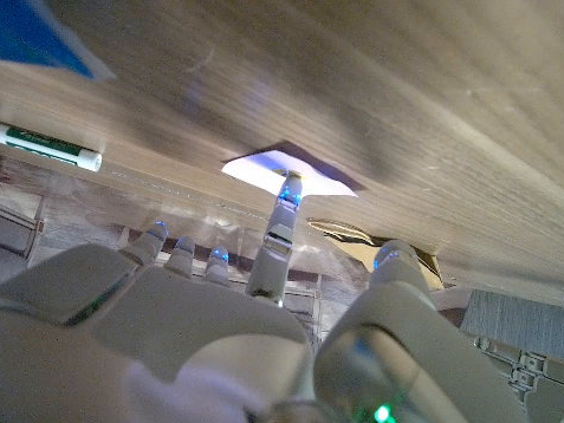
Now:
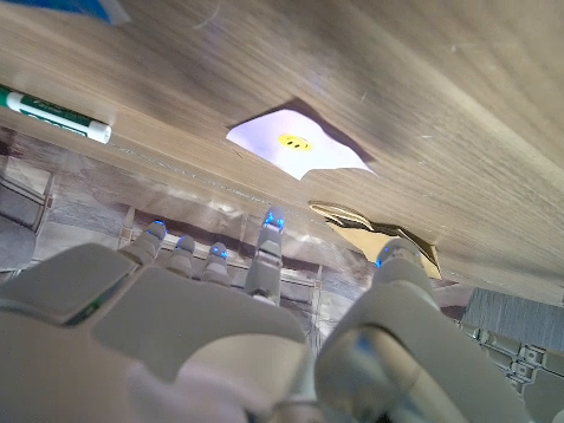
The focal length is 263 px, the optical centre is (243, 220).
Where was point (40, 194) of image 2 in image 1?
[31, 219]
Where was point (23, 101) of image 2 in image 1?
[8, 133]
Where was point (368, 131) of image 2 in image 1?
[371, 162]
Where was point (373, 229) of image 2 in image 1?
[373, 244]
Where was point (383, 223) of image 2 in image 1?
[383, 237]
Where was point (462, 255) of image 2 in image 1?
[464, 264]
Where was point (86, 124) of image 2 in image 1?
[76, 153]
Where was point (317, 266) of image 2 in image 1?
[316, 275]
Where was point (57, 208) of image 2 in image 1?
[49, 232]
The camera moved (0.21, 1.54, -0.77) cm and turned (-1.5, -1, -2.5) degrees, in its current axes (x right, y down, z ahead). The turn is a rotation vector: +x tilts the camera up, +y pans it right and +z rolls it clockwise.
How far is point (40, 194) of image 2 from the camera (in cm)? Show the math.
In image 1: (31, 219)
Lens distortion: small
Without the rotation = (31, 219) rotated by (1.5, 1, 2.5) degrees = (39, 203)
Shift in y = 203 − 194 = 9 px, too small to triangulate
Depth ≈ 57.2 cm
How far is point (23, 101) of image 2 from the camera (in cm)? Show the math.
In image 1: (8, 133)
Lens distortion: small, but non-square pixels can throw off triangulation
Depth ≈ 25.5 cm
